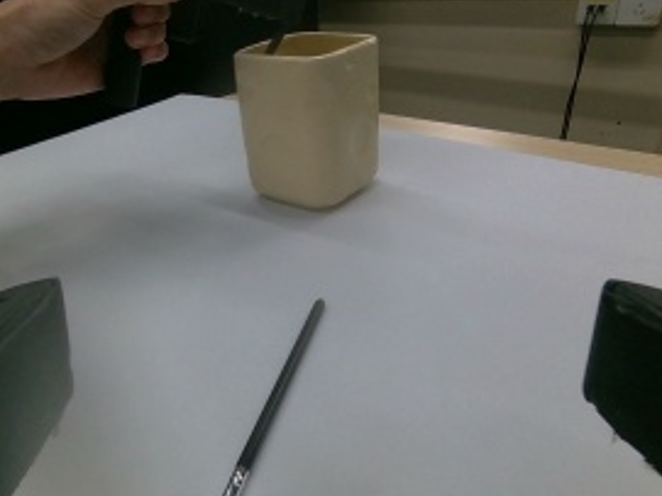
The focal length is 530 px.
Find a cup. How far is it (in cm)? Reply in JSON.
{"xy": [309, 84], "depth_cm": 33.6}
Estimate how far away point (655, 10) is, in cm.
116.6
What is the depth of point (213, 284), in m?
0.322
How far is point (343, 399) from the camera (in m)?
0.234
